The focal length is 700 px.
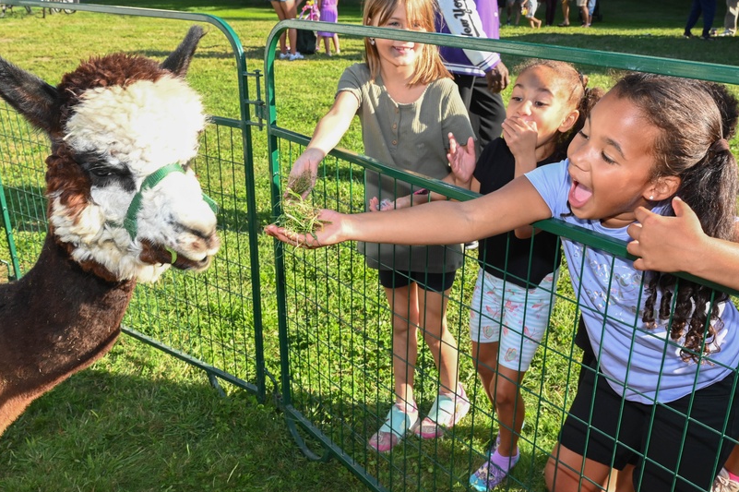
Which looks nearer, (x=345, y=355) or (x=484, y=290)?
(x=484, y=290)

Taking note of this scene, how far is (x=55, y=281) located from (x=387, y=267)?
1214 millimetres

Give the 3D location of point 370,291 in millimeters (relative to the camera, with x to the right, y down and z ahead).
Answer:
(5, 293, 4524)

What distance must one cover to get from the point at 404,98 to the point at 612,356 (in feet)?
4.39

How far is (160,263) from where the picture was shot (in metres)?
2.11

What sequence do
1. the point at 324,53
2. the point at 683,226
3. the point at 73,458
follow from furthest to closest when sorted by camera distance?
the point at 324,53
the point at 73,458
the point at 683,226

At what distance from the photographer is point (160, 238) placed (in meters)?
1.99

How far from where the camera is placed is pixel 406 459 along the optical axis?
2962mm

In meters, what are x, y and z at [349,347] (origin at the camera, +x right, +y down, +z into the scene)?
(-0.11, 0.57, 3.88)

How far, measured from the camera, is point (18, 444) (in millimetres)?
3202

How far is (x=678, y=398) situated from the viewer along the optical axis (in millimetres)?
1901

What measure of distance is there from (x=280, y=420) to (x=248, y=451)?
0.80 ft

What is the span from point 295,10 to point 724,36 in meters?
9.31

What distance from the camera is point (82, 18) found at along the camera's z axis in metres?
19.0

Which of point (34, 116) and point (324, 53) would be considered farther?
point (324, 53)

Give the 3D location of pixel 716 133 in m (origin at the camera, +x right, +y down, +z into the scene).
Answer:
(0.84, -0.27, 1.72)

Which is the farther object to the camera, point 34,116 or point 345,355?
point 345,355

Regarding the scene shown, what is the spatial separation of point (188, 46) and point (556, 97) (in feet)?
4.12

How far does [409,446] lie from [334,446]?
339 millimetres

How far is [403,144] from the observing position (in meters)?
2.84

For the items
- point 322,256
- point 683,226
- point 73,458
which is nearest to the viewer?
point 683,226

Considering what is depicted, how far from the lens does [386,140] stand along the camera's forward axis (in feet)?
9.42

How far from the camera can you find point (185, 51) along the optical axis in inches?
93.0
